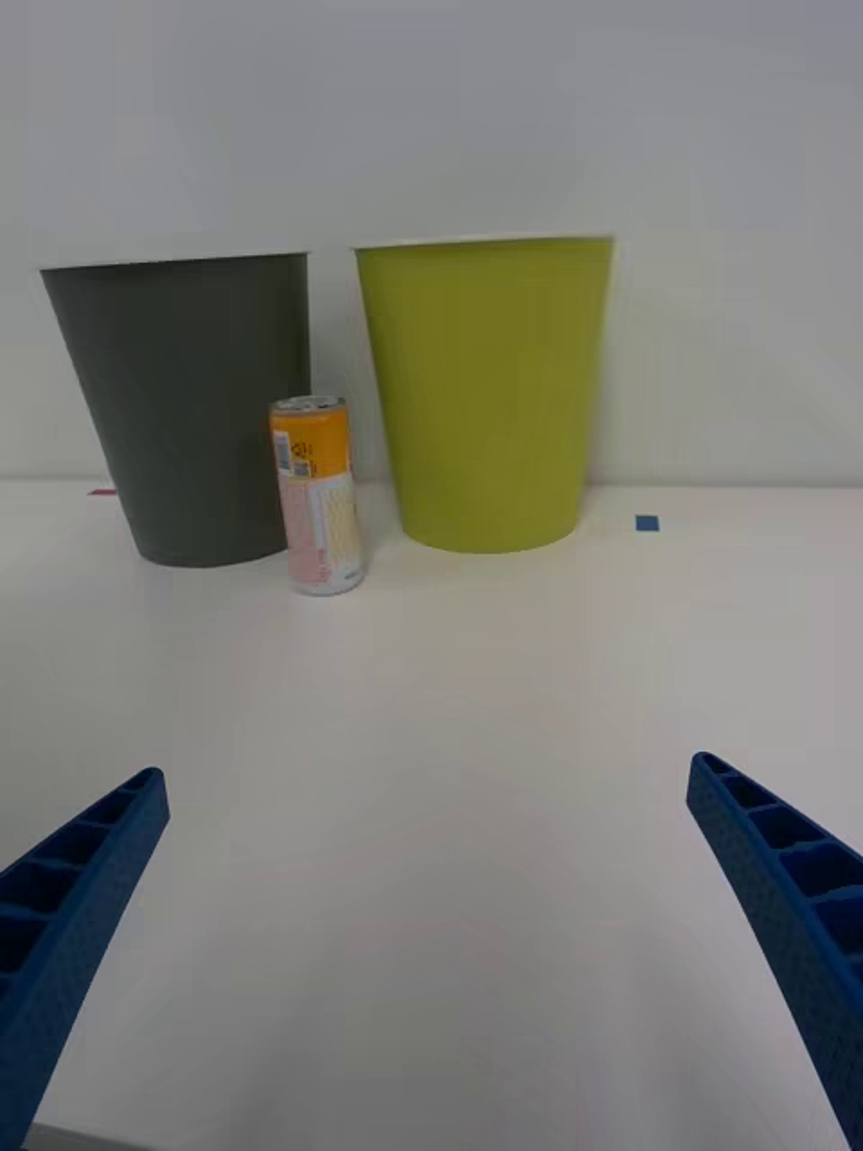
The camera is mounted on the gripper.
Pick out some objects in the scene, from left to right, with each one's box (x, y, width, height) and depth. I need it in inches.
1. dark gray bin: [41, 254, 268, 313]; 19.2 in
2. orange and white can: [270, 396, 95, 199]; 18.0 in
3. yellow-green bin: [356, 237, 257, 315]; 19.0 in

